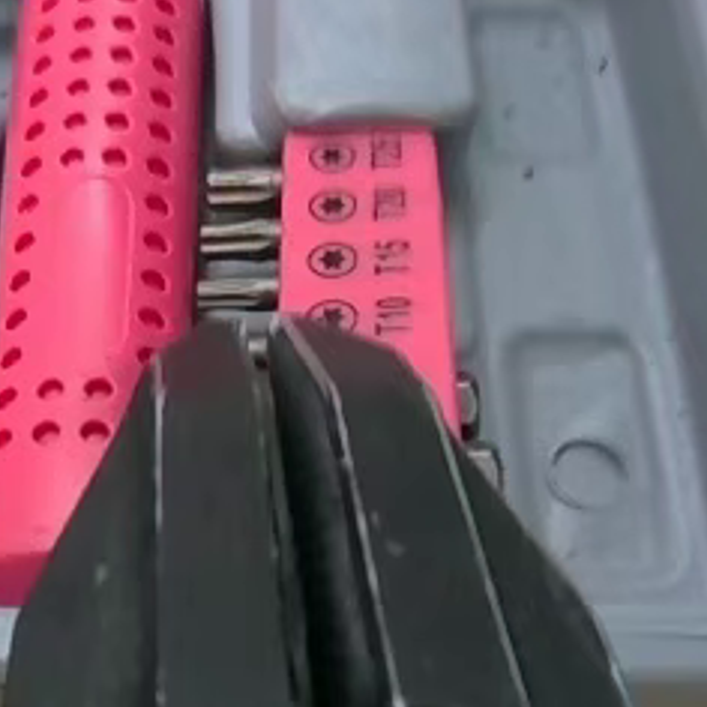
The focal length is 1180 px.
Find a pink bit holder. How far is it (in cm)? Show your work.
Pixel: (378, 241)
Edges: (279, 289), (449, 275)
Span in pixels = sqrt((449 - 279)^2 + (289 - 275)^2) = 171 px
True span ≈ 1.7 cm
Depth = focal length * true span / span in pixels = 1180 * 1.7 / 171 = 11.7 cm
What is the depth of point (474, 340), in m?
0.123
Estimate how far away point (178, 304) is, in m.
0.120
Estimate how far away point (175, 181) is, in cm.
12.6
